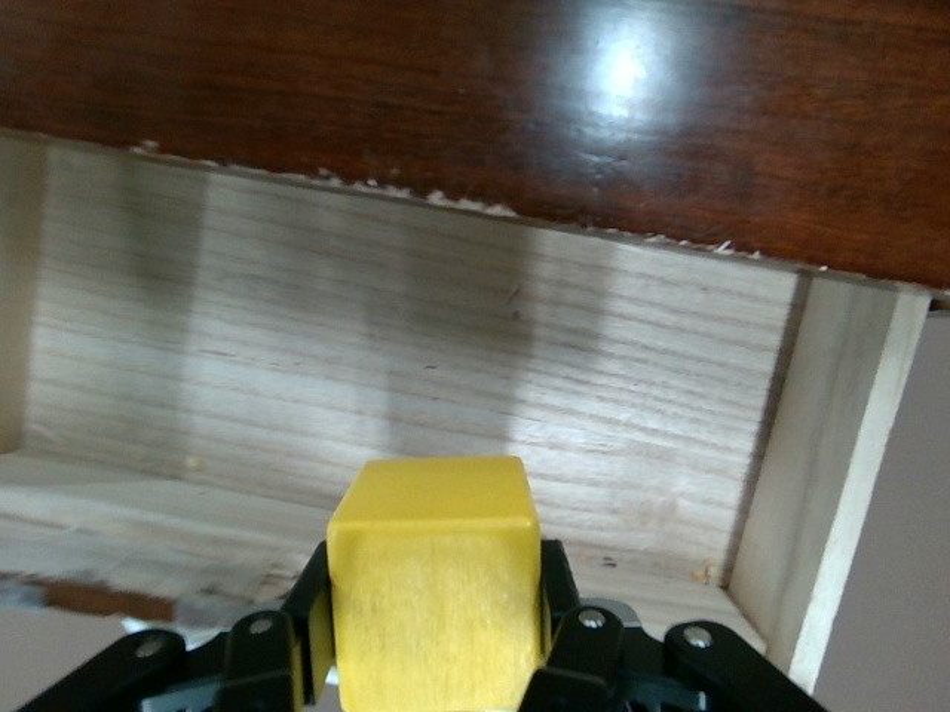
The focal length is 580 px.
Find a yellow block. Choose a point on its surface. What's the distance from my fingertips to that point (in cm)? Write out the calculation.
Where the fingertips would meet: at (440, 567), depth: about 16.4 cm
Yellow block: at (434, 540), depth: about 13.1 cm
Forward = object depth - fingertip depth = 13.1 - 16.4 = -3.3 cm
Right of the fingertips: about 0.1 cm
Down from the fingertips: about -1.8 cm
Distance = sqrt(forward^2 + right^2 + down^2) = sqrt((-3.3)^2 + 0.1^2 + (-1.8)^2) = 3.8 cm
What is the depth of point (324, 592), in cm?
13.3
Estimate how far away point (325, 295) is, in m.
0.222
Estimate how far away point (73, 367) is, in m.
0.232
